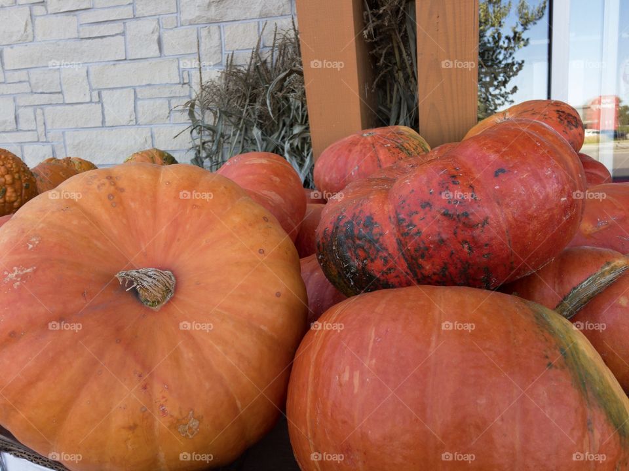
Kindly provide the distance between pixel (549, 82) and the red-orange pumpkin at (456, 214). (Unit: millimeters) No need to be exact. Just the number.
1617
Of the two, the white stone block at (64, 53) and the red-orange pumpkin at (456, 214), which one is farther back?
white stone block
Q: distance between the white stone block at (64, 53) and the pumpkin stem at (150, 285) in millimeters? No need to be exact. Just the number.
1870
I'd like the distance from the camera to the pumpkin stem at (150, 285). (Unit: millimeters) No need to be exact. Just the number.
633
Measure how far pixel (579, 274) and pixel (345, 278) are from each other. (Unit: millimeters) No need to be exact. Just the number.
246
Let me know the depth of pixel (579, 274). (Unit: millimeters) No need to be exact. Just the number.
679
What depth does the camera see pixel (549, 82) at in millimeters? No need to be exact. Just the number.
2057
